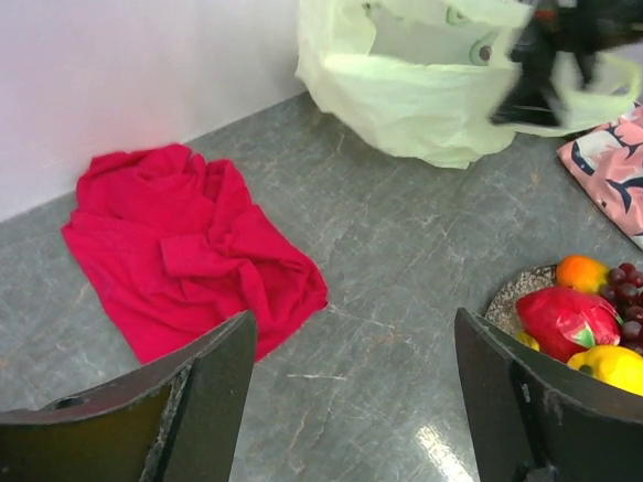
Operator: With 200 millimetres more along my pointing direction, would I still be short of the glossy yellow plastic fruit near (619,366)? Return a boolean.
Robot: false
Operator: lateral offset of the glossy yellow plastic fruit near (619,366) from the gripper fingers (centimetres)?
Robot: right: 25.0 centimetres
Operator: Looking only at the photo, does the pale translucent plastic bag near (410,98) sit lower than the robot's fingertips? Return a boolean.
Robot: false
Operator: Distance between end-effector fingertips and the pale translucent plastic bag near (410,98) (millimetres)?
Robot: 379 millimetres
